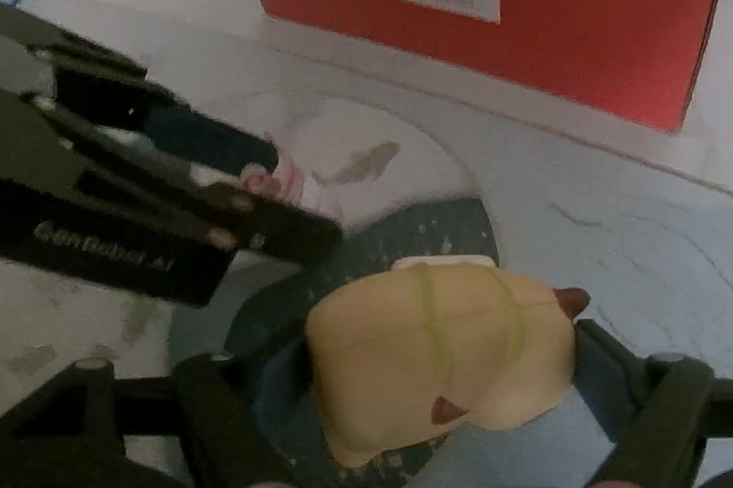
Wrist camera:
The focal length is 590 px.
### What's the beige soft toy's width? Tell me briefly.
About 3.7 centimetres.

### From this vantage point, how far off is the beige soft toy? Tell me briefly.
Around 11.8 centimetres.

